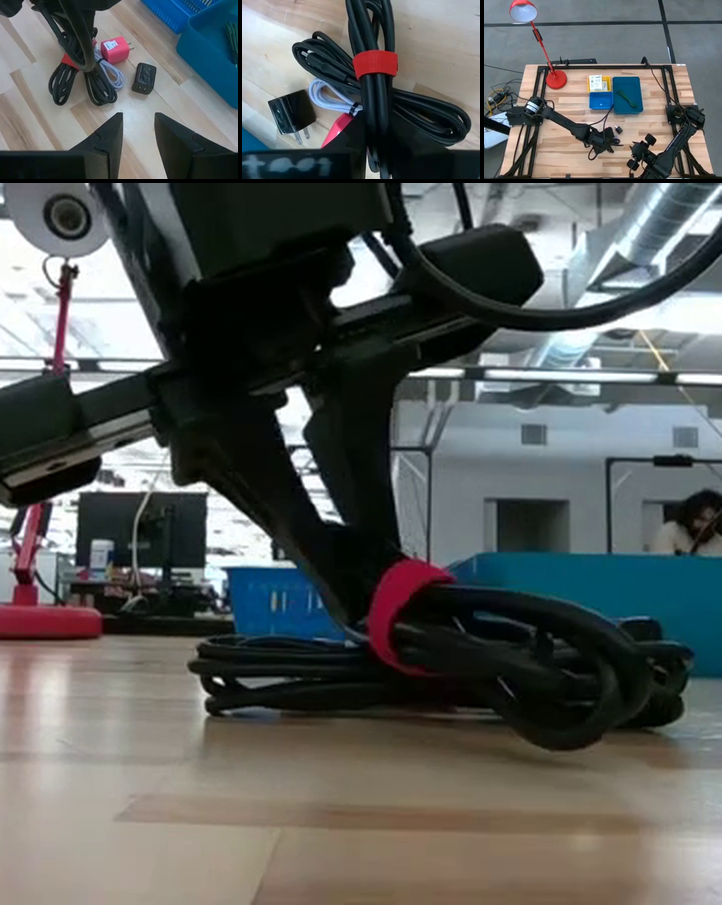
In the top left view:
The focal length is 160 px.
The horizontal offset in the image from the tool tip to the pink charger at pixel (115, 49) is 25 mm to the left.
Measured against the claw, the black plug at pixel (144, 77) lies right.
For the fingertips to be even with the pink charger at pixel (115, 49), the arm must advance 170 mm.
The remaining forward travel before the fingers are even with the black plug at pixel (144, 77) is 142 mm.
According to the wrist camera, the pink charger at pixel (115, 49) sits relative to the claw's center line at 26 mm up.
